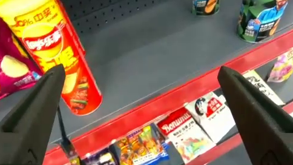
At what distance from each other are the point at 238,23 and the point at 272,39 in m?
0.068

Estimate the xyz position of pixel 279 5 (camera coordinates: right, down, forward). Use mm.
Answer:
(223, -131, 355)

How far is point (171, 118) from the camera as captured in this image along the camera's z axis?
0.739 m

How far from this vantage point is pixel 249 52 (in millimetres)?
386

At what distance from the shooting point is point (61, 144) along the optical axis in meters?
0.317

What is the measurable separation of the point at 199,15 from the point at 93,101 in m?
0.344

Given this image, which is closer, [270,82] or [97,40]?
[97,40]

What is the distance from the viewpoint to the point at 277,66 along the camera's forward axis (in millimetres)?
786

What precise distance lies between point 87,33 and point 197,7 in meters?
0.296

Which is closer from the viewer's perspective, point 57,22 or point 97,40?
point 57,22

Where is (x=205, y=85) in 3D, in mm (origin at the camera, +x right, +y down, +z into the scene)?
(106, 5, 373)

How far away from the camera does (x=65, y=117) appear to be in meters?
0.346

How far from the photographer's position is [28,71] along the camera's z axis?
40.6cm

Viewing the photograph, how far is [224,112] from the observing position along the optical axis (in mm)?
747

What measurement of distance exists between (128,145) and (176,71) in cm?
41.5

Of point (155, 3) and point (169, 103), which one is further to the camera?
point (155, 3)

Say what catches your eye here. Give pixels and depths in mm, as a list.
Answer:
- red can [59,53]: 248 mm

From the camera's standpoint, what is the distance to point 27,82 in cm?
41.0
